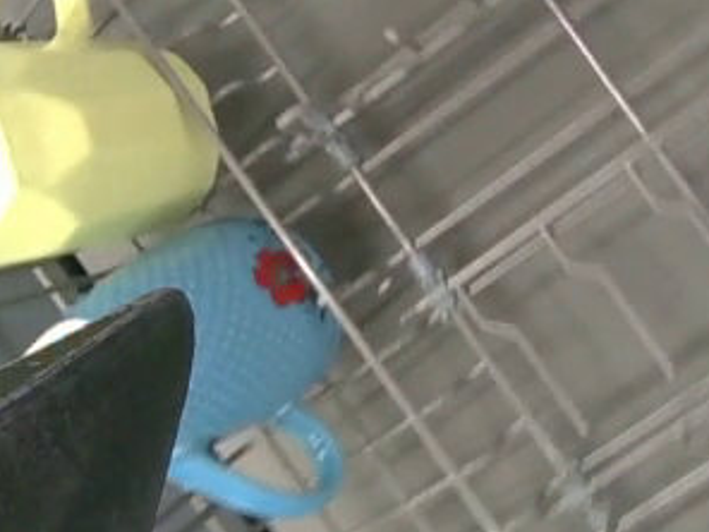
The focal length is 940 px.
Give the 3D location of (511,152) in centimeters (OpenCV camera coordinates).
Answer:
(7.0, -5.1, 41.2)

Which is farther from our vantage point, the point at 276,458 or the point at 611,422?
the point at 276,458

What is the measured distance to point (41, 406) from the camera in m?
0.11

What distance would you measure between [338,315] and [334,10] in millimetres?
147

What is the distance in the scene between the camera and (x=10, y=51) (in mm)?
327

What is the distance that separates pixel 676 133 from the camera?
1.270ft

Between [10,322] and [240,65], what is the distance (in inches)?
6.88

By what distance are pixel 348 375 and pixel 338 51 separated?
0.15 meters

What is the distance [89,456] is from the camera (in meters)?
0.12

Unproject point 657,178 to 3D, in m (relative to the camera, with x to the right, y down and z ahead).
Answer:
(0.131, -0.037, 0.393)

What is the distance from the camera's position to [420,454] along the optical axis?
44.4cm

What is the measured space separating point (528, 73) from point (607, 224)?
75mm

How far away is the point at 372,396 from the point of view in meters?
0.45

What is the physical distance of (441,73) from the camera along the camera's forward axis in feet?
1.37

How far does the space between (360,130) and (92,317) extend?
0.528ft

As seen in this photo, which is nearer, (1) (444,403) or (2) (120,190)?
(2) (120,190)

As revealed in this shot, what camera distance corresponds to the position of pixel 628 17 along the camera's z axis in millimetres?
387

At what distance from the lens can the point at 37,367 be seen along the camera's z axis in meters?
0.11

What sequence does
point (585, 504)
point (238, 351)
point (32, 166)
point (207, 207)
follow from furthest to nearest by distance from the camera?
point (207, 207) → point (585, 504) → point (238, 351) → point (32, 166)

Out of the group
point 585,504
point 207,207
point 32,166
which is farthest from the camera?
point 207,207

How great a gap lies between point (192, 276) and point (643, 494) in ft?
0.72

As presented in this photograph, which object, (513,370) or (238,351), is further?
(513,370)

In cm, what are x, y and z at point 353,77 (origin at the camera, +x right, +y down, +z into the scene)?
(0.0, -8.6, 43.0)
